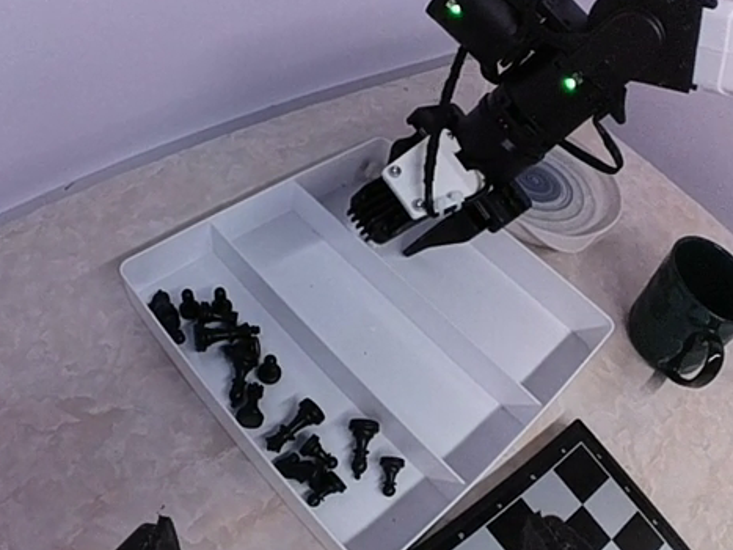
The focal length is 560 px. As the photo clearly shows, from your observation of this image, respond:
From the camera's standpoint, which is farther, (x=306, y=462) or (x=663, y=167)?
(x=663, y=167)

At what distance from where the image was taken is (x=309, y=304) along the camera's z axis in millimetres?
409

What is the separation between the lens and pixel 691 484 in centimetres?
35.4

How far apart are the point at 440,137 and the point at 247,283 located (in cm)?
17.6

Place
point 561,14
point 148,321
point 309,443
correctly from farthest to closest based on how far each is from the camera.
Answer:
point 148,321 > point 309,443 > point 561,14

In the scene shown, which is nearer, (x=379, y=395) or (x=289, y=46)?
(x=379, y=395)

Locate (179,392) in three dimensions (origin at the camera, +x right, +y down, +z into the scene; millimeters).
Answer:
(-123, 78, 349)

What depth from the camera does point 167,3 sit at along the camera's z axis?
1.401 ft

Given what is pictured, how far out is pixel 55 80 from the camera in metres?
0.404

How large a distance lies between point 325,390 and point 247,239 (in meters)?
0.146

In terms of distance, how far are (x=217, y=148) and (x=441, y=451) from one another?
344 millimetres

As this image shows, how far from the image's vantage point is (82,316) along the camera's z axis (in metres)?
0.371

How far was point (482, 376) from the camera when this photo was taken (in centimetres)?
38.0

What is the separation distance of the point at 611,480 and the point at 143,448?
1.012 feet

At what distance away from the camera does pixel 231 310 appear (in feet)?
1.282

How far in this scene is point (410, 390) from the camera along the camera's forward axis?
37.5cm

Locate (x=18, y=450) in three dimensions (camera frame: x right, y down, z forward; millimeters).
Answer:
(-225, 114, 299)

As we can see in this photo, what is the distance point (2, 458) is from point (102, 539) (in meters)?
0.090

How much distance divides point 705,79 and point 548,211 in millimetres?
257

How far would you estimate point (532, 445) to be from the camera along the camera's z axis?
36.2 centimetres

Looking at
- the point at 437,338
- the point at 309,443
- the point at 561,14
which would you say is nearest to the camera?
the point at 561,14

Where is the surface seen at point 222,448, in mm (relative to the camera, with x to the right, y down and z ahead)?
(-90, 109, 329)

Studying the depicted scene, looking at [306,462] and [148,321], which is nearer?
[306,462]
